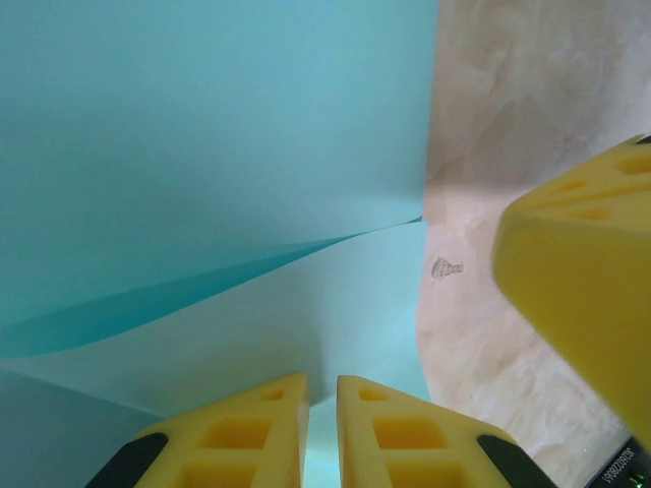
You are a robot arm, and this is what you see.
The spot at x=604, y=354 is less than 10 centimetres from camera, true?
Answer: Yes
The spot at x=233, y=284 is less than 6 centimetres from camera, true?
Answer: No
The spot at x=469, y=312 is less than 30 centimetres from camera, true?
Answer: Yes
The spot at x=397, y=88 is less than 4 centimetres from camera, true?
Answer: No
The spot at x=330, y=165 is less than 18 centimetres from camera, true?
Answer: Yes
